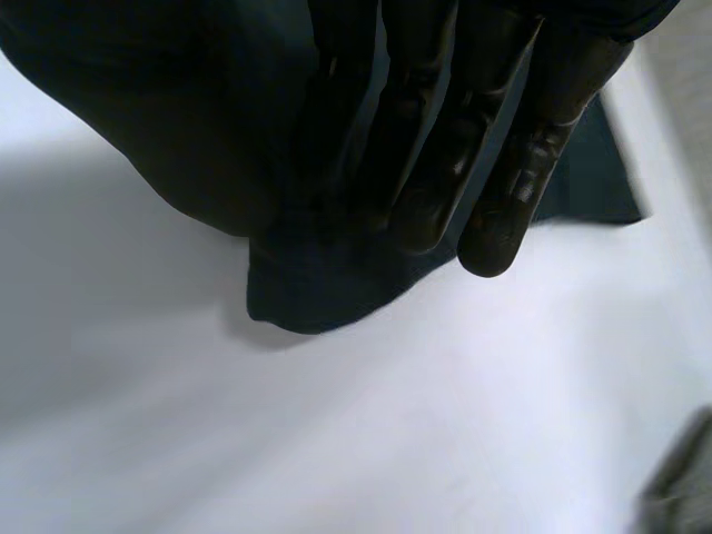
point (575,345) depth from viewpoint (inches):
12
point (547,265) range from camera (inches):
12
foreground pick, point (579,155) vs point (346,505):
point (346,505)
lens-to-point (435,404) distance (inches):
8
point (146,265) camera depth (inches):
6
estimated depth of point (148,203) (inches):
6
